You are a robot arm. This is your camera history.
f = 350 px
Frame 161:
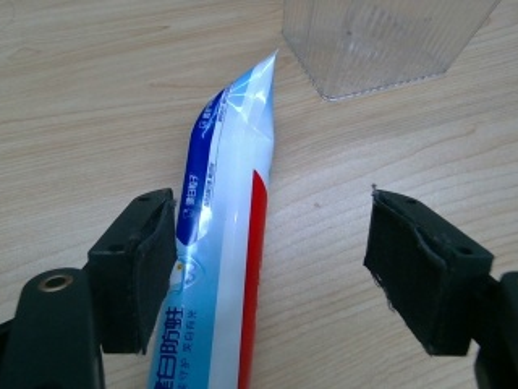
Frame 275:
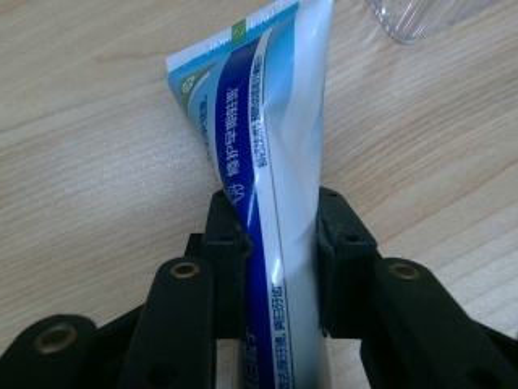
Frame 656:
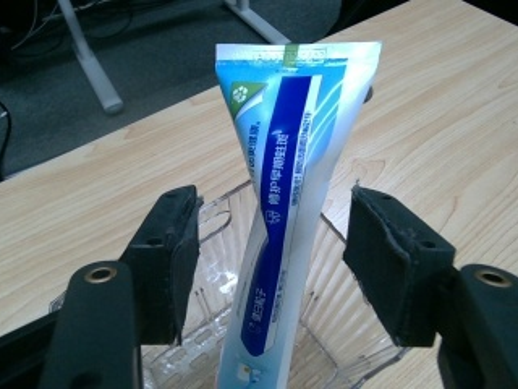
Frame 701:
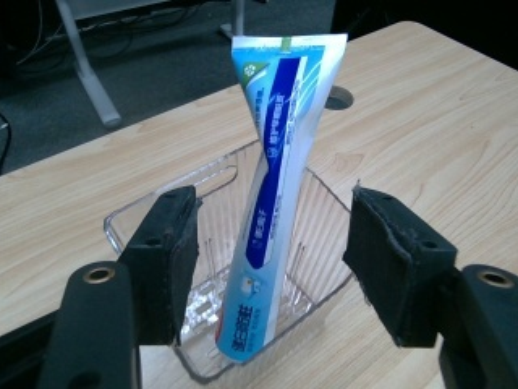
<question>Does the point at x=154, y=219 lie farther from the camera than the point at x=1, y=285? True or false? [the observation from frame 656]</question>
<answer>False.</answer>
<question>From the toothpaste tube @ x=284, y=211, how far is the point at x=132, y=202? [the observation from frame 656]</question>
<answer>20.2cm.</answer>
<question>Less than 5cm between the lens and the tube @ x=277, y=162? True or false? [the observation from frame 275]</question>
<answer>False.</answer>
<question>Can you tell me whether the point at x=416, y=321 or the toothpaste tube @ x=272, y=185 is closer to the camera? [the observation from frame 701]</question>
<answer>The point at x=416, y=321.</answer>
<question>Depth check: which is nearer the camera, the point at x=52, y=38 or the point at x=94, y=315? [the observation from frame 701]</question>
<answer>The point at x=94, y=315.</answer>
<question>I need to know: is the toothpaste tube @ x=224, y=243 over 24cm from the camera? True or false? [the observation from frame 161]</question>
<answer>False.</answer>
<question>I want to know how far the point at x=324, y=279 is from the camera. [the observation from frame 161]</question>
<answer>17.5cm.</answer>
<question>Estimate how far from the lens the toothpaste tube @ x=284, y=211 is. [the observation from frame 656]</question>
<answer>11.9cm.</answer>
